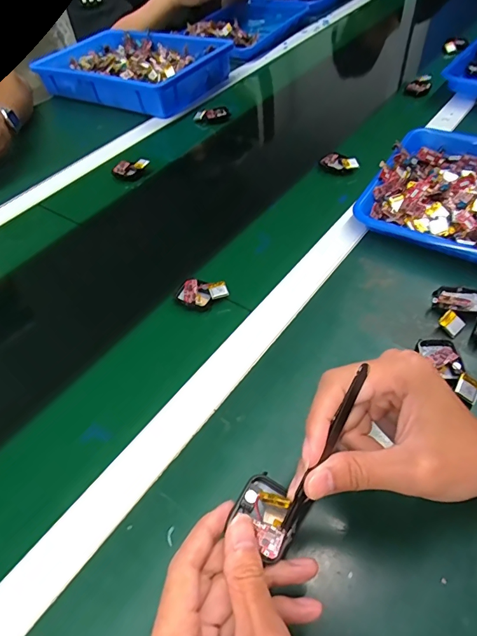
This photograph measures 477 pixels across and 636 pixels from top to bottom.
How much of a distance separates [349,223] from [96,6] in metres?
0.970

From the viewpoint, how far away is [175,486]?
325 millimetres

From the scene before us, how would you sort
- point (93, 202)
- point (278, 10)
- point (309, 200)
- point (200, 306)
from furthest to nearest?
point (278, 10)
point (93, 202)
point (309, 200)
point (200, 306)

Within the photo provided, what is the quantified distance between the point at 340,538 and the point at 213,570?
10.8 cm

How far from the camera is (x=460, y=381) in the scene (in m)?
0.353

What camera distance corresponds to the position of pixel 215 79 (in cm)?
82.3

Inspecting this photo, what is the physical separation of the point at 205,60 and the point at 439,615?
89.2 centimetres

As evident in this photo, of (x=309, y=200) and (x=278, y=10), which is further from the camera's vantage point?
(x=278, y=10)

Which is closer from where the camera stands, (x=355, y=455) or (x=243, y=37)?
(x=355, y=455)

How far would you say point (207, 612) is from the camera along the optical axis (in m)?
0.222

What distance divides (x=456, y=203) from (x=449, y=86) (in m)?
0.374

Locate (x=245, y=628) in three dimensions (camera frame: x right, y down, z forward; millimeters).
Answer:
(3, 150, 195)

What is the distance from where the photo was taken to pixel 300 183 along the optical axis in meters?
0.566

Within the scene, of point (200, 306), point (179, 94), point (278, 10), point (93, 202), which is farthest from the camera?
point (278, 10)

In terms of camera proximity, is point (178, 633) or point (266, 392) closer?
point (178, 633)

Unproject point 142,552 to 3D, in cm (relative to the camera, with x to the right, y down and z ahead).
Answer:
(-7.1, 17.2, 29.7)

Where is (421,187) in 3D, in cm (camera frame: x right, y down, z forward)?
(21.8, -15.5, 48.0)

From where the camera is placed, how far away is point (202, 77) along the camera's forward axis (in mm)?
792

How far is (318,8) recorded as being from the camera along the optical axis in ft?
3.454

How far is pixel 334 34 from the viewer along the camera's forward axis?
1690 millimetres

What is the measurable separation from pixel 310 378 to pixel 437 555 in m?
0.165

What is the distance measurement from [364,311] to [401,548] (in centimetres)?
21.7

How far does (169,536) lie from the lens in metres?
0.303
